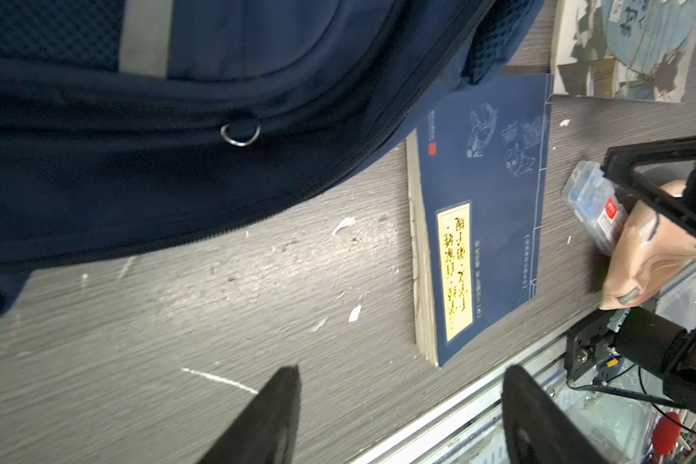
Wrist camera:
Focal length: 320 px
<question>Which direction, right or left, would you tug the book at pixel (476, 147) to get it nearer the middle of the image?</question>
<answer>Left</answer>
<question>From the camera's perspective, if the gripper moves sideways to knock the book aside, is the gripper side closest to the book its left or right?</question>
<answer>Right</answer>
